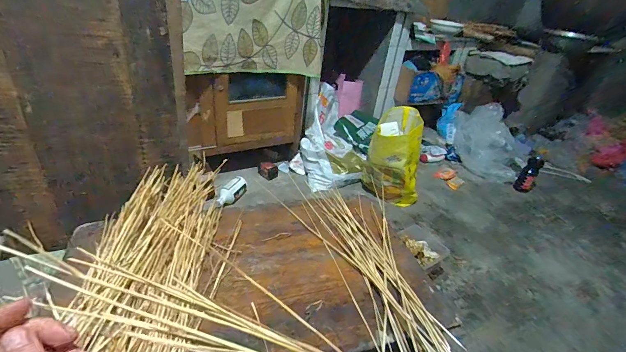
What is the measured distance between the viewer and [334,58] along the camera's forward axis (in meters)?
1.931

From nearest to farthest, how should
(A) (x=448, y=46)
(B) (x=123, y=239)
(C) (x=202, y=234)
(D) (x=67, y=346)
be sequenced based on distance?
(D) (x=67, y=346) < (B) (x=123, y=239) < (C) (x=202, y=234) < (A) (x=448, y=46)

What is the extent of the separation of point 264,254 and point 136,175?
1.811 ft

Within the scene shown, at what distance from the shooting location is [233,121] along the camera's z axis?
1379 millimetres

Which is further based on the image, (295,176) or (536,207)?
(536,207)

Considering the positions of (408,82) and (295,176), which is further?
(408,82)

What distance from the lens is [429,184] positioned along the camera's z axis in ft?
5.639

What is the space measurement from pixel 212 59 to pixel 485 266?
1.350m

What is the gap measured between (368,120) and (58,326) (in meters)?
1.902

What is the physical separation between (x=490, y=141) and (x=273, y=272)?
1796 millimetres

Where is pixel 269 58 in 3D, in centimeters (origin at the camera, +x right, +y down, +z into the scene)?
(-17.8, -48.6, 129.2)

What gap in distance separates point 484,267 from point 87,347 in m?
1.305

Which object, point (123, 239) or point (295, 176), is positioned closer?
point (123, 239)

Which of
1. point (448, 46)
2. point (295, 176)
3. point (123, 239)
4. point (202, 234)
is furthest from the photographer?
point (448, 46)

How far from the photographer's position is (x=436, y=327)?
2.144ft

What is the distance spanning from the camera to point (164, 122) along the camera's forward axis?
1.005m

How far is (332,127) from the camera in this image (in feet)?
6.170

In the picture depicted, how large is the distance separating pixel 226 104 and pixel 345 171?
2.071 ft

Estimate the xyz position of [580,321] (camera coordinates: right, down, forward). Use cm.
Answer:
(96.5, 52.7, 113.3)

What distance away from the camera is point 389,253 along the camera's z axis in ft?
2.622

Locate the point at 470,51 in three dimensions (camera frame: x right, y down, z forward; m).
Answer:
(0.950, -0.754, 1.894)

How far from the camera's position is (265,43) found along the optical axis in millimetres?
1252

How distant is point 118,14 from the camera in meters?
0.851
